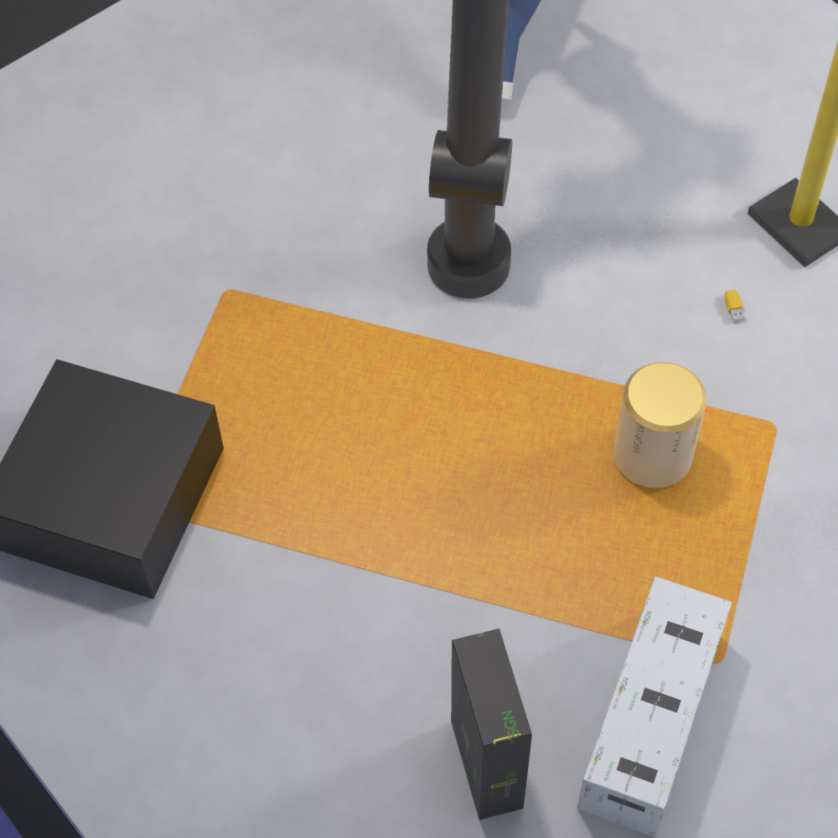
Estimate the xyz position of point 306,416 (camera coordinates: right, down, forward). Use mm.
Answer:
(-108, -3, 1662)

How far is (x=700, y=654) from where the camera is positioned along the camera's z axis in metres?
1.450

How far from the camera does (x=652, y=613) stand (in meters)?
1.470

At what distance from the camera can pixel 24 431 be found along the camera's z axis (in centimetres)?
156.4

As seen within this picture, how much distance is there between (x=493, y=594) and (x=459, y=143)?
1.348 ft

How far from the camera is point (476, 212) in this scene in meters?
1.638

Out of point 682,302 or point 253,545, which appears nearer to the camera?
point 253,545

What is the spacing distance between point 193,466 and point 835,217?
0.705 meters

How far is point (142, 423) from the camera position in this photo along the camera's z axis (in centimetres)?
156.6

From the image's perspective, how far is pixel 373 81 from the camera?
1.885m

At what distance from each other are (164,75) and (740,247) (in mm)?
653

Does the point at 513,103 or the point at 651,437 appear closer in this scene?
the point at 651,437

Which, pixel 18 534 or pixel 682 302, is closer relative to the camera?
pixel 18 534

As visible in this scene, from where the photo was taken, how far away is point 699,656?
1449 mm

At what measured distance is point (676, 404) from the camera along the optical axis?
5.032 ft

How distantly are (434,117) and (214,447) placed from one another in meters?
0.474

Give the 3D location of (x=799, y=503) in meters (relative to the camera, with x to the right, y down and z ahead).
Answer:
(0.354, 0.078, 1.606)
